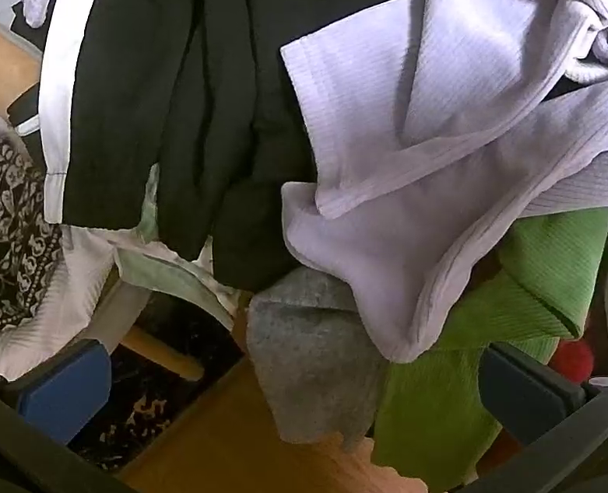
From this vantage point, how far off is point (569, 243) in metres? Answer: 0.320 m
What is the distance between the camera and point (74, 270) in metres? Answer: 0.506 m
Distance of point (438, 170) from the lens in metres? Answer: 0.330 m
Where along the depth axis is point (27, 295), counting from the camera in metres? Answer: 0.514 m
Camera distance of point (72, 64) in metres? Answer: 0.422 m
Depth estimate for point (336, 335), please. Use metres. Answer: 0.400 m
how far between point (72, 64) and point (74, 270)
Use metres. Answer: 0.189 m
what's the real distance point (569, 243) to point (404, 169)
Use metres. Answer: 0.110 m
